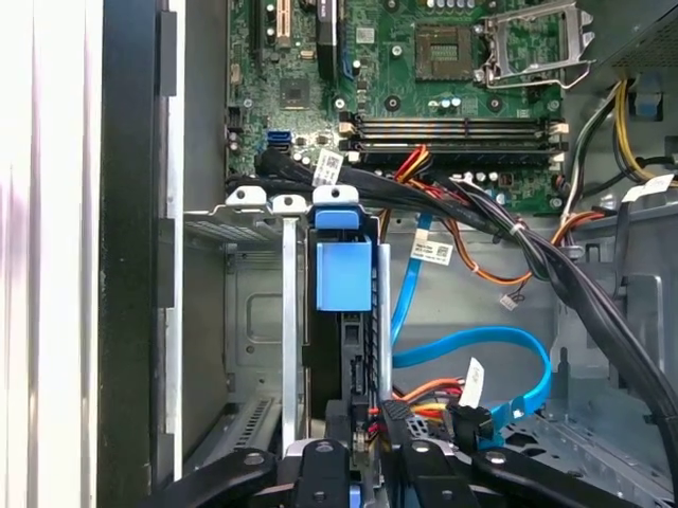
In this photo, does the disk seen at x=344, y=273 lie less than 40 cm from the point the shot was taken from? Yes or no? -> yes
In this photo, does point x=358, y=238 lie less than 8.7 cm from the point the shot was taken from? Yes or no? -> no
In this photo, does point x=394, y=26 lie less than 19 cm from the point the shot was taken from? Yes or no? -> no
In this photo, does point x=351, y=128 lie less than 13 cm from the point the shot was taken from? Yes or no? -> no
